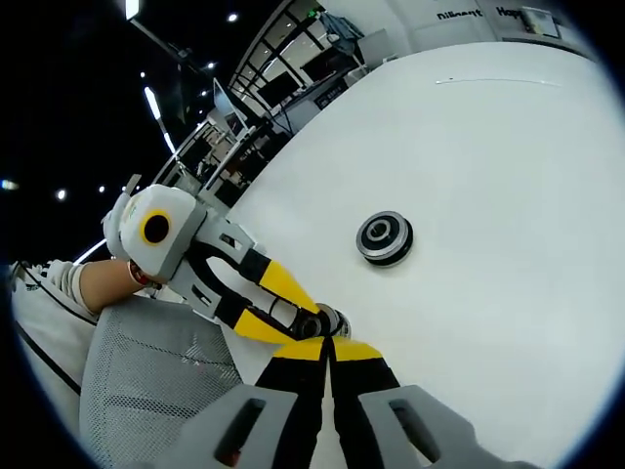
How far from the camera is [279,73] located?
324.8 centimetres

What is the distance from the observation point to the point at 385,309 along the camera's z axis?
13.0cm

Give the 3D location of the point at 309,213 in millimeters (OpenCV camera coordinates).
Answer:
(-17, -35, 263)

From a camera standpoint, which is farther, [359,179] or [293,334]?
[359,179]

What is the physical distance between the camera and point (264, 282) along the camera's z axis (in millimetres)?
141

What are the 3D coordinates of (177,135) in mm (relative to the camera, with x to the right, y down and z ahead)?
(-3657, -2648, 3765)

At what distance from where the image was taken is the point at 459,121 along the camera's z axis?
18.3 cm

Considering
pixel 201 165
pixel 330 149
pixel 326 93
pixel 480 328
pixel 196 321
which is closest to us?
pixel 480 328

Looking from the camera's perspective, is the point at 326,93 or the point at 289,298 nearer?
the point at 289,298

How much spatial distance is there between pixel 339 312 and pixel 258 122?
0.737 meters

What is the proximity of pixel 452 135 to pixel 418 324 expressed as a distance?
204mm

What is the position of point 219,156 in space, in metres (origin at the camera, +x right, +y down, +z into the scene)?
(-2.455, -1.990, 4.206)

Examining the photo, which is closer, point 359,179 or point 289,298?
point 289,298

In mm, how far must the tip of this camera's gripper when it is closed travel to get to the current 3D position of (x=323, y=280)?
61

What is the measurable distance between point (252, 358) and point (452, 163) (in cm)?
27.4

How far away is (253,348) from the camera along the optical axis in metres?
0.184

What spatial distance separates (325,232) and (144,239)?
0.571 feet

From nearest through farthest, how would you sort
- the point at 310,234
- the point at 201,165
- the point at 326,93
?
the point at 310,234 < the point at 326,93 < the point at 201,165

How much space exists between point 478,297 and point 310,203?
0.229 metres

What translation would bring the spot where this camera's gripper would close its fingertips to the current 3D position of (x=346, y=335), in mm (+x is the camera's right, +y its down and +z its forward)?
(12, 4, 8)

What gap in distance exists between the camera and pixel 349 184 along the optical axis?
9.69 inches

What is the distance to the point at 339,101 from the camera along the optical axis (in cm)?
59.8

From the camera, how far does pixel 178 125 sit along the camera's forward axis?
350.2cm

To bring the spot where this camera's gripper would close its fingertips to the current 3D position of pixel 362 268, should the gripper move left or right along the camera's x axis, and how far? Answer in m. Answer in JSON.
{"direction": "right", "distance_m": 0.028}

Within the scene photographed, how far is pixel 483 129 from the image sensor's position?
15.2 centimetres

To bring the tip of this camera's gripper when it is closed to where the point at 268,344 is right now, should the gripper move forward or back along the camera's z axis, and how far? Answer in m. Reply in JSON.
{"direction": "forward", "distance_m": 0.050}

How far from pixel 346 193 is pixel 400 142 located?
103 mm
